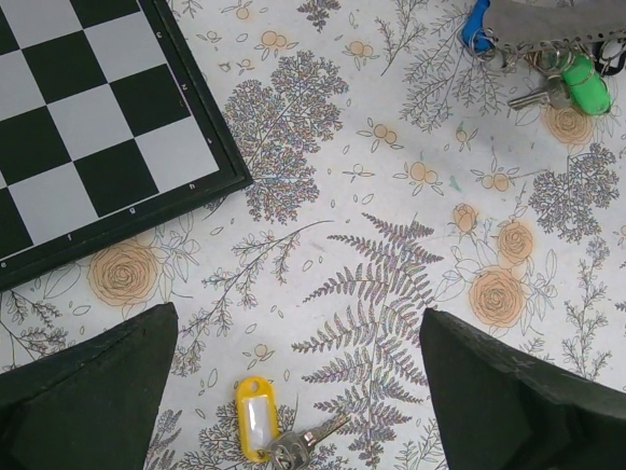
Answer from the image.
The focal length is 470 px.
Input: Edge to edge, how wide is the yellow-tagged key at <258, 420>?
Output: ~0.02m
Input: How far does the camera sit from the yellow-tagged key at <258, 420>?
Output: ~0.27m
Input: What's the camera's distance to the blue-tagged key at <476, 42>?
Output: ~0.33m
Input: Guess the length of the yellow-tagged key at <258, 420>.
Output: ~0.05m
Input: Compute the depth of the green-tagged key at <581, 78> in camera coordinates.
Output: ~0.33m
